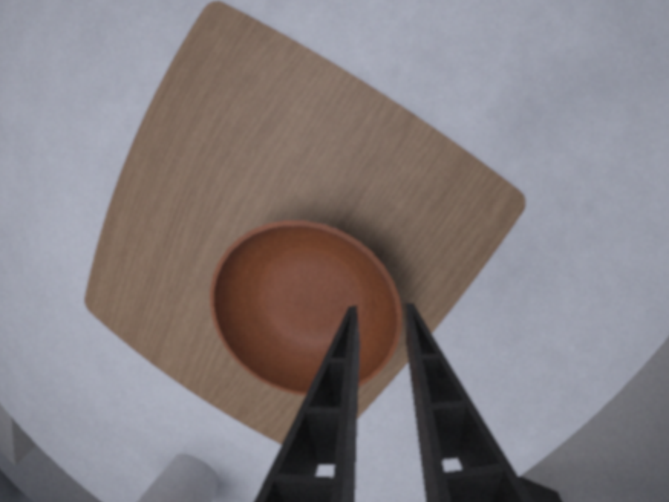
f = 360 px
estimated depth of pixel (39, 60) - 24.5 cm
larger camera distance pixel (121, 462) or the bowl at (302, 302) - pixel (121, 462)
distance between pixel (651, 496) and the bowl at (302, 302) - 250.8 cm
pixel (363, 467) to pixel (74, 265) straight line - 34.4 cm
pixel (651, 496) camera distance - 118.5 cm
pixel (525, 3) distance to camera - 18.4 cm
